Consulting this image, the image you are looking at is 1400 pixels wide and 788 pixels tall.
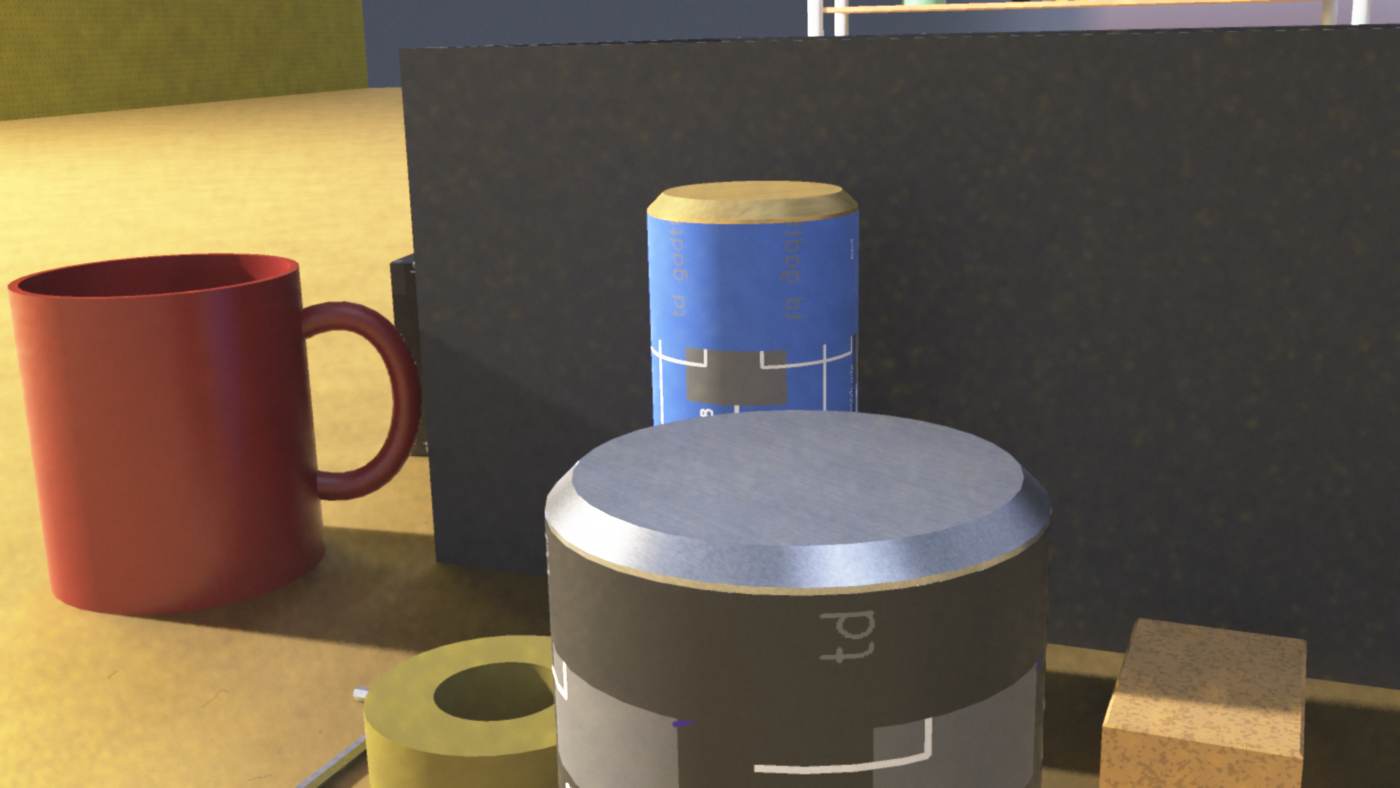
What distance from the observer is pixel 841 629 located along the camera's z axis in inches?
6.95

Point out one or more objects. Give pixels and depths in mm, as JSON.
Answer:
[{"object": "box", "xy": [1205, 710], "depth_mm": 321}, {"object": "mug", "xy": [186, 426], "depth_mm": 434}]

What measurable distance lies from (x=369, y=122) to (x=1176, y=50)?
2.901m

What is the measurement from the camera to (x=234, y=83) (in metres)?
4.483

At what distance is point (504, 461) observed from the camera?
0.464 metres

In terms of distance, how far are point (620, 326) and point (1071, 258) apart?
13.7 centimetres

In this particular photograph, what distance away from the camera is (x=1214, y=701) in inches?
12.80

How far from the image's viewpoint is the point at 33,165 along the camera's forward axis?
7.090ft

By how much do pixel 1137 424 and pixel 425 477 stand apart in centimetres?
30.1

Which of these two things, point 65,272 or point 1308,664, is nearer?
point 1308,664

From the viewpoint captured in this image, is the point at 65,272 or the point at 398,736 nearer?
the point at 398,736

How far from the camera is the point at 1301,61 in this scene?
0.349 meters

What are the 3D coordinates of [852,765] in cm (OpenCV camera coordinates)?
(1.9, 4.7, 18.1)

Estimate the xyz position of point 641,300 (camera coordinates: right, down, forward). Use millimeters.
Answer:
(-18, -28, 431)

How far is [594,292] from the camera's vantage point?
437mm

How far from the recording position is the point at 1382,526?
36.7cm

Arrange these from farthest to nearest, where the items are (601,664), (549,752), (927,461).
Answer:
(549,752)
(927,461)
(601,664)

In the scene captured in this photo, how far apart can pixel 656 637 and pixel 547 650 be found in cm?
19.0
